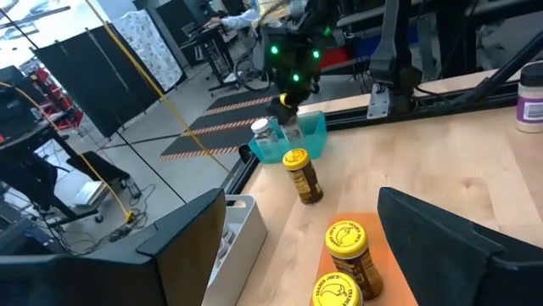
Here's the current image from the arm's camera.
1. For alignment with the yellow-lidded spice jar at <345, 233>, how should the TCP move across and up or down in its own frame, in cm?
You'd move 7.6 cm right and 14.5 cm down.
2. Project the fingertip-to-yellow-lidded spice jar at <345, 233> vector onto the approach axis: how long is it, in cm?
It's 18.3 cm.
